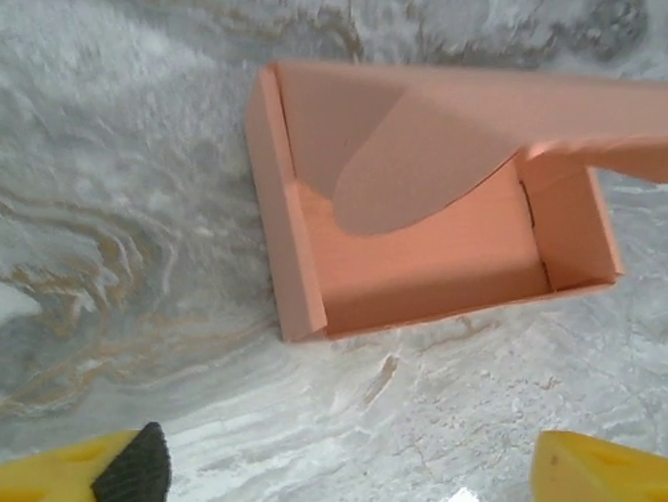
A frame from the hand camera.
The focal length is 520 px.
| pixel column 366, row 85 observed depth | 5.5in |
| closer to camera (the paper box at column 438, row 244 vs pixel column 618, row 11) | the paper box at column 438, row 244 |
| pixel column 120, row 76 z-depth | 8.8in |
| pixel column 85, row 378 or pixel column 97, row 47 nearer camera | pixel column 85, row 378 |
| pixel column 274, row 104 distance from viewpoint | 7.7in |
